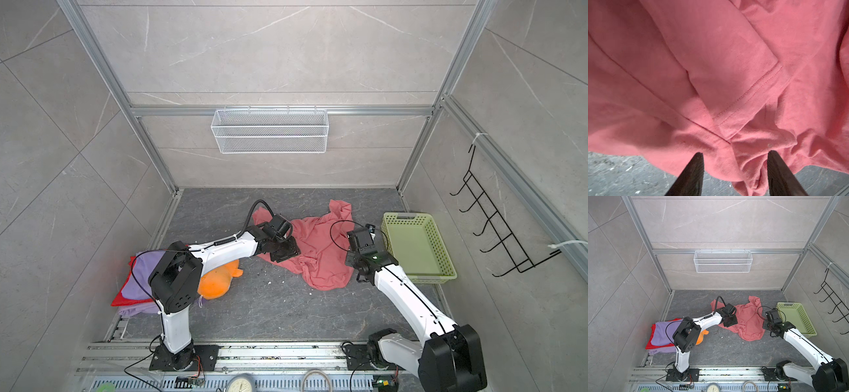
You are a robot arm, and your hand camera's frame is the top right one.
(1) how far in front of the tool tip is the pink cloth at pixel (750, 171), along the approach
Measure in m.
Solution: 0.02m.
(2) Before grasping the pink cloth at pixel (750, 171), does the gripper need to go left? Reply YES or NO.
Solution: NO.
